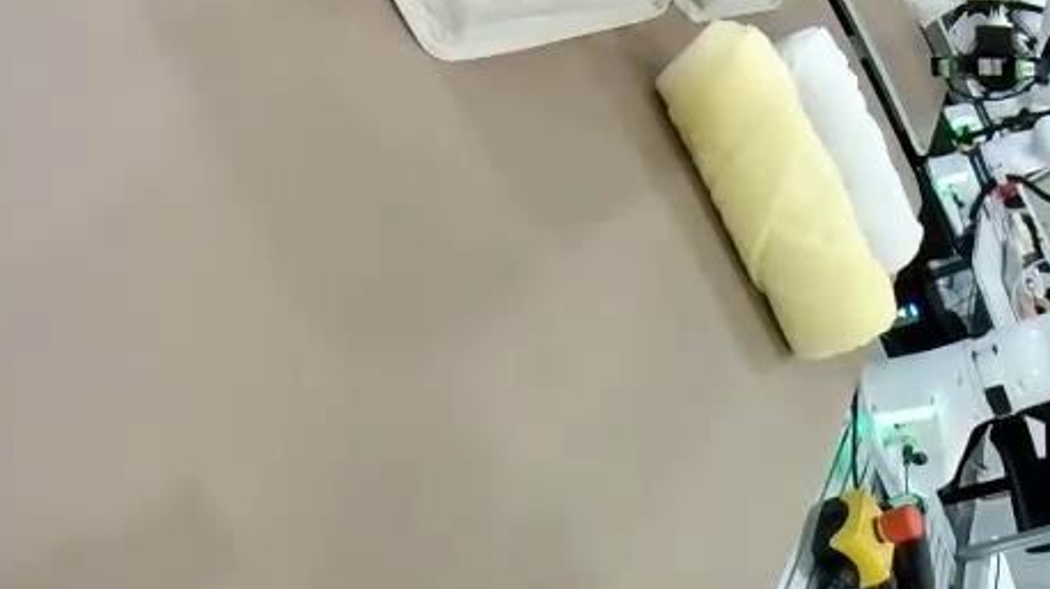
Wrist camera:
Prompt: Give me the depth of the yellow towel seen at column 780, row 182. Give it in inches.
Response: Looks like 19.3 in.

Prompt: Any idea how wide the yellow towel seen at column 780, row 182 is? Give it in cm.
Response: Somewhere near 8.2 cm.

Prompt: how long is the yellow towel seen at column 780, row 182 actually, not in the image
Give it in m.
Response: 0.219 m end to end.

